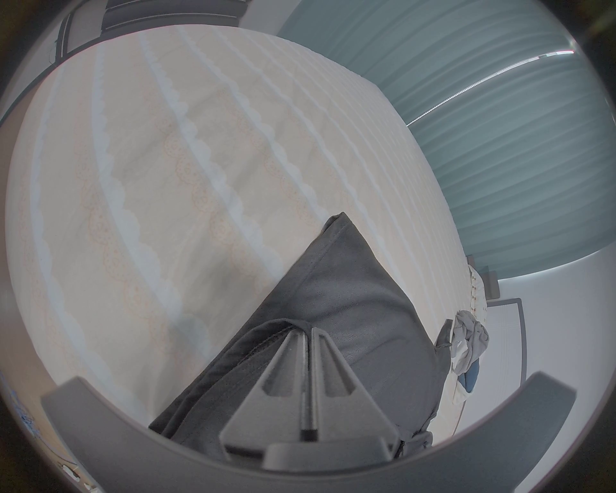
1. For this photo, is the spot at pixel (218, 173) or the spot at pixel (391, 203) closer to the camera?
spot at pixel (218, 173)
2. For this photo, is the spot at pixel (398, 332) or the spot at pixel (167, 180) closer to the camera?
spot at pixel (167, 180)
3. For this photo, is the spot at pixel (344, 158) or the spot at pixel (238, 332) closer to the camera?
spot at pixel (238, 332)
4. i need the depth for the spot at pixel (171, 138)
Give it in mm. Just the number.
101
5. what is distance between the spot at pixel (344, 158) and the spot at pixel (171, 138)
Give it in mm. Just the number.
223
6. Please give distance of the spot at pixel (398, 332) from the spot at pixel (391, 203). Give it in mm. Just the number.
223
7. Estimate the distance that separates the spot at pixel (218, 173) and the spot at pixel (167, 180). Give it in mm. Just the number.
42
